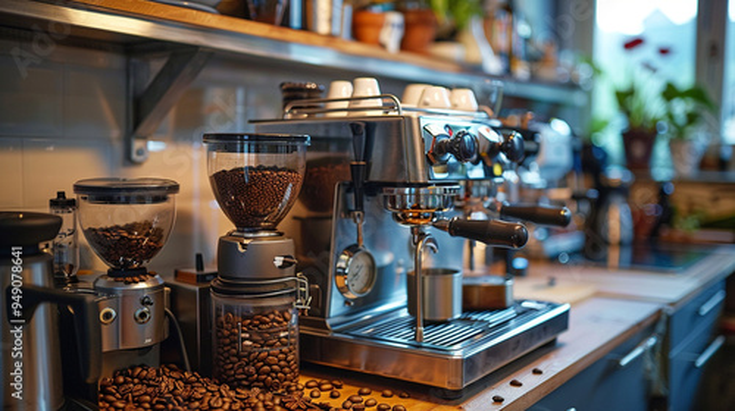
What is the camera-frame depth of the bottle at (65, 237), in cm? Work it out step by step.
Opposite edges: (64, 191), (63, 283)
Actual size across the line of sight ≈ 14.5 cm
Size in pixels = √((64 − 63)² + (283 − 191)²) = 92 px
Focal length ≈ 740 px
Distance = focal length × actual size ÷ size in pixels = 740 × 14.5 ÷ 92 = 116.6 cm
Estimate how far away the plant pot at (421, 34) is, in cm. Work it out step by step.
Opposite edges: (420, 8), (420, 54)
Actual size across the line of sight ≈ 11.8 cm
Size in pixels = 54 − 8 = 46 px
Distance = focal length × actual size ÷ size in pixels = 740 × 11.8 ÷ 46 = 189.8 cm
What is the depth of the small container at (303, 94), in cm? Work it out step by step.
Opposite edges: (281, 95), (324, 89)
Actual size across the line of sight ≈ 8.2 cm
Size in pixels = √((324 − 281)² + (95 − 89)²) = 43 px
Distance = focal length × actual size ÷ size in pixels = 740 × 8.2 ÷ 43 = 141.1 cm
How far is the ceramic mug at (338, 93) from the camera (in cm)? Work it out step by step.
Opposite edges: (342, 80), (335, 117)
Actual size across the line of sight ≈ 6.9 cm
Size in pixels = √((342 − 335)² + (117 − 80)²) = 38 px
Distance = focal length × actual size ÷ size in pixels = 740 × 6.9 ÷ 38 = 134.4 cm
